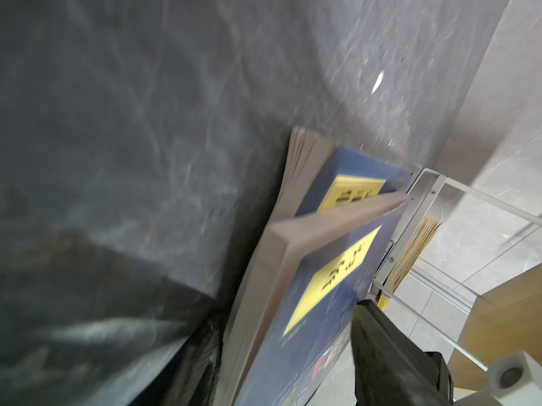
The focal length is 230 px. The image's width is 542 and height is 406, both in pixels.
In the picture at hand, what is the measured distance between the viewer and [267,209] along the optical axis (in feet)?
0.297

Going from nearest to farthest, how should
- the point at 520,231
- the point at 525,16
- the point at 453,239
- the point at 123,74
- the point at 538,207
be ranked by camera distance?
the point at 123,74 < the point at 525,16 < the point at 538,207 < the point at 520,231 < the point at 453,239

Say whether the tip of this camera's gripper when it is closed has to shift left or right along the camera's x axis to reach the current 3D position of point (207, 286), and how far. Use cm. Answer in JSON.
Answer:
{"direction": "left", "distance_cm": 3.0}

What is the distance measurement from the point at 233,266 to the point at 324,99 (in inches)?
2.75

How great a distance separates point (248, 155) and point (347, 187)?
0.052 meters

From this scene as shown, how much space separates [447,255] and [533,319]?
530 mm

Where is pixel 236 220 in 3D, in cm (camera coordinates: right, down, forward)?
(-1.2, 0.5, 8.0)

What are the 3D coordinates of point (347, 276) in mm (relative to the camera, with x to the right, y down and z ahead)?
(49, 44, 143)

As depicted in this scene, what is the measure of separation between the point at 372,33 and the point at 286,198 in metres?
0.072

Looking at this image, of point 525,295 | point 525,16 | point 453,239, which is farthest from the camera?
point 453,239

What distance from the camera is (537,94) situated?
304 millimetres

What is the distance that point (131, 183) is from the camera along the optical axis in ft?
0.167

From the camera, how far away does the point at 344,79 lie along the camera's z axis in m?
0.087

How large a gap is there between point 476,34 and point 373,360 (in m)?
0.309

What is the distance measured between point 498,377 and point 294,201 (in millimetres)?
221

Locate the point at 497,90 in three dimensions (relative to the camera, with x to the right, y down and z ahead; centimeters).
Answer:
(36.7, -17.1, 33.3)

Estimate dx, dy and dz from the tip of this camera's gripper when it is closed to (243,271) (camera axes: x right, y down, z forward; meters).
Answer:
(-0.019, -0.020, 0.002)

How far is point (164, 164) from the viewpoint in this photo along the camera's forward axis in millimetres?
54

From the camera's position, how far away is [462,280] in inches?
30.22

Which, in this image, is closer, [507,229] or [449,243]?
[507,229]

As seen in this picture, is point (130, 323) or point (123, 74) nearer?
point (123, 74)

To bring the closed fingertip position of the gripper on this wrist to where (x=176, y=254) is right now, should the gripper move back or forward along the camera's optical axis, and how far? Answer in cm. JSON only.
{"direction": "back", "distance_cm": 2.8}

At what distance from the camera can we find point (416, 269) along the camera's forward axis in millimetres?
923

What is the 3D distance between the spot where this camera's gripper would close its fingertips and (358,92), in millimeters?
100

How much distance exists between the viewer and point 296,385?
194 mm

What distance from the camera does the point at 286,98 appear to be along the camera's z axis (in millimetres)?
70

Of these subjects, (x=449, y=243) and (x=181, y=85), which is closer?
(x=181, y=85)
